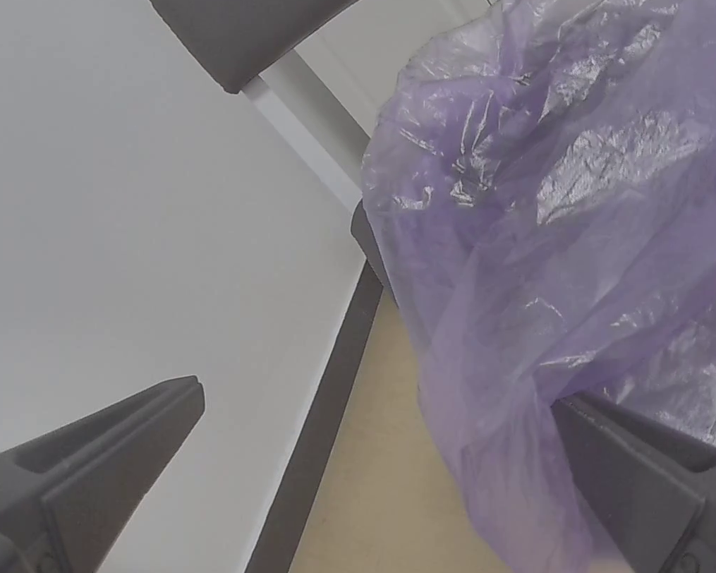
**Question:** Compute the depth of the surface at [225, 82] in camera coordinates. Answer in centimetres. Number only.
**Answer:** 30.8

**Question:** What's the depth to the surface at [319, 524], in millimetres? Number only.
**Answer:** 674

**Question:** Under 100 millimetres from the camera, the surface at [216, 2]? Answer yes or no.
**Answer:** no

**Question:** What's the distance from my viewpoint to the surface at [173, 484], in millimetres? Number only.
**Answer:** 548

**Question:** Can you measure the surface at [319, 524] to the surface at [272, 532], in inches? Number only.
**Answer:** 3.6

